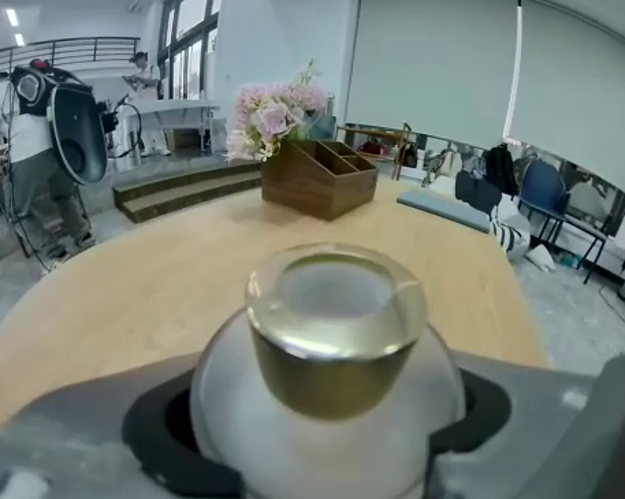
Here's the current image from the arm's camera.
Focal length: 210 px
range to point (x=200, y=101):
208 cm.
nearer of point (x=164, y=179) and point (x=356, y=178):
Point (x=356, y=178).
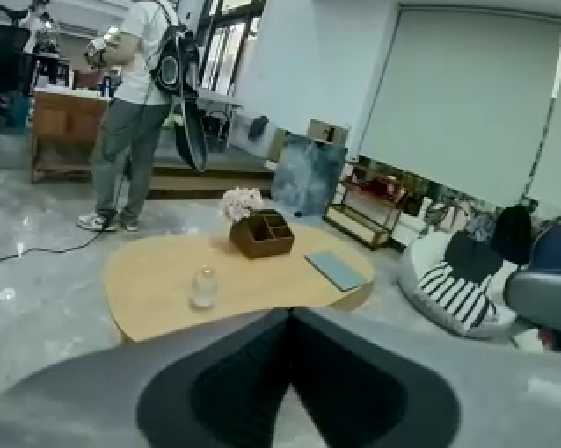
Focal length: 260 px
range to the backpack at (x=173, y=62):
114 cm.
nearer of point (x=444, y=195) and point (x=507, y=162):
Point (x=507, y=162).
